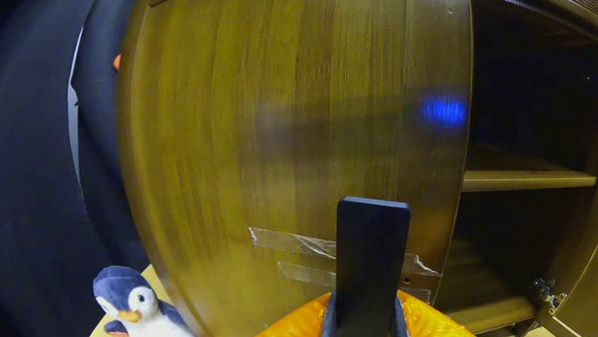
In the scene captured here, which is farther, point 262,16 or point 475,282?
point 475,282

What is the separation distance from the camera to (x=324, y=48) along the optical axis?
12.5 centimetres

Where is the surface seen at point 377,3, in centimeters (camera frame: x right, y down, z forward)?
(3.3, -9.6, 10.8)

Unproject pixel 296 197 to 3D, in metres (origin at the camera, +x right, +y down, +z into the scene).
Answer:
(-0.002, 0.020, 0.163)

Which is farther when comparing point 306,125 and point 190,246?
point 190,246

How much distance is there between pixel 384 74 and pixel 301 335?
0.141 metres

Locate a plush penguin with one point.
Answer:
(142, 313)

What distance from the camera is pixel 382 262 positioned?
0.320ft

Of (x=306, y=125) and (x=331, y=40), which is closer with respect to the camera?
(x=331, y=40)

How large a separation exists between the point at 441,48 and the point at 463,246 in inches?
23.33

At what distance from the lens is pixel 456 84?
4.18 inches

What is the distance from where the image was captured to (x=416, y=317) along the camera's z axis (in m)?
0.093

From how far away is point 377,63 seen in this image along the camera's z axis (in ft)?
0.388

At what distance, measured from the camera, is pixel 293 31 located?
0.129 metres

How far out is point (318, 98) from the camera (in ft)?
0.457

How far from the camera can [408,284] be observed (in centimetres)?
14.0

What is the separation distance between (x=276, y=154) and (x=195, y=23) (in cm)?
12.3

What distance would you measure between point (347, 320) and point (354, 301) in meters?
0.017
